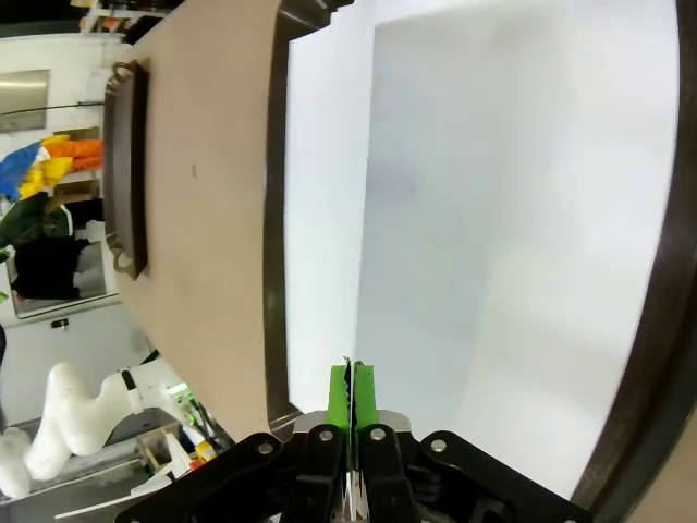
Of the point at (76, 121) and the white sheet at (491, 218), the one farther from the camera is the point at (76, 121).
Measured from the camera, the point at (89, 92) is 293.6 centimetres away.
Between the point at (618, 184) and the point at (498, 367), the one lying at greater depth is the point at (498, 367).
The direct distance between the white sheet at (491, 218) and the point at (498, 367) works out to 8.0 centimetres.
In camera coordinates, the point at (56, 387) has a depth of 72.6 centimetres.
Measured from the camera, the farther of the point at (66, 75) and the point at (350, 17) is the point at (66, 75).
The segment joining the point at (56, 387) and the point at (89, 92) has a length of 352.2 centimetres.
